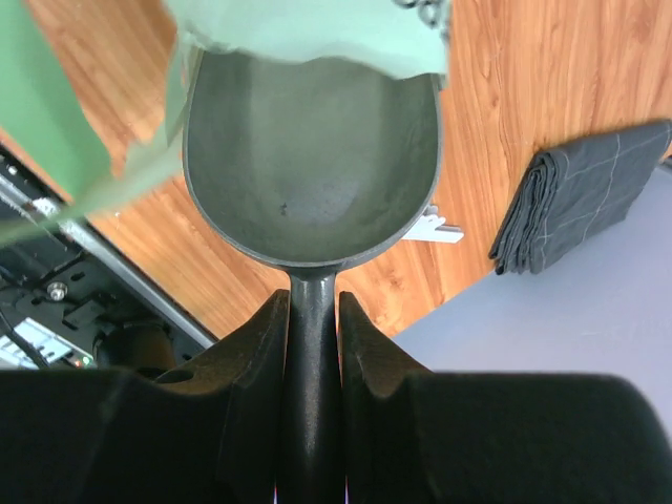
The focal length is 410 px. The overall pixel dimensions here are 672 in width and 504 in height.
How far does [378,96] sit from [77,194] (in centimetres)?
24.9

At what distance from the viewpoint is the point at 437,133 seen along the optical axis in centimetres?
13.0

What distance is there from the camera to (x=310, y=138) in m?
0.152

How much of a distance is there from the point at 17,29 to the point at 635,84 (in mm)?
602

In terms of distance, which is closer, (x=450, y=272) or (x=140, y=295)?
(x=140, y=295)

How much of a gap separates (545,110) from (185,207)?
1.281 ft

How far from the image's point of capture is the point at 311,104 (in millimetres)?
152

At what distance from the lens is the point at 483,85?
0.391 m

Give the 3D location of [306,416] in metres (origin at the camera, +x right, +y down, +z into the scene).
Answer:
(-0.006, 0.038, 0.093)

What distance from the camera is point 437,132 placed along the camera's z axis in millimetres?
130

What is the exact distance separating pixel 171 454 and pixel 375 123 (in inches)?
5.45

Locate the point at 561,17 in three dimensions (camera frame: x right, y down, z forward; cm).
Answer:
(21.6, -21.9, 38.2)

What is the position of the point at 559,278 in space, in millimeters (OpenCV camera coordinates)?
(337, 44, 604)

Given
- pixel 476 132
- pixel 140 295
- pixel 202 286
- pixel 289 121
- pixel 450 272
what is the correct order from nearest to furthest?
pixel 289 121 < pixel 140 295 < pixel 202 286 < pixel 476 132 < pixel 450 272

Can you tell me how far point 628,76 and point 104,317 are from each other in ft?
2.012

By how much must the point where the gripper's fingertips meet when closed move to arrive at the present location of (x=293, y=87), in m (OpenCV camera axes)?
(-0.008, -0.079, 0.002)

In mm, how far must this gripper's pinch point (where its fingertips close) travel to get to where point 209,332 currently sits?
312

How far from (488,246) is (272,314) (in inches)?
19.33

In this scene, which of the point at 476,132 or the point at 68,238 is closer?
the point at 68,238

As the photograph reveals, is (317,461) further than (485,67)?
No

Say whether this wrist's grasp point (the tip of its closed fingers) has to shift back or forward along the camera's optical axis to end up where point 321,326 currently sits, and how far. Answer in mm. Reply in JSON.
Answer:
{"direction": "back", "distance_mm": 38}

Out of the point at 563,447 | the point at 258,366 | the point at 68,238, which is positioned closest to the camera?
the point at 563,447

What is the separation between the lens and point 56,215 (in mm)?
298

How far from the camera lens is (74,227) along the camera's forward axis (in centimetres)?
30.8

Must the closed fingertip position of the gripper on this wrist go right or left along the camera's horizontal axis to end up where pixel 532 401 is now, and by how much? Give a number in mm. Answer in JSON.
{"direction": "right", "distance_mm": 23}

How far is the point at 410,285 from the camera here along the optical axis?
1.722ft

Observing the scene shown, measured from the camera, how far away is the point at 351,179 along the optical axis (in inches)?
5.91
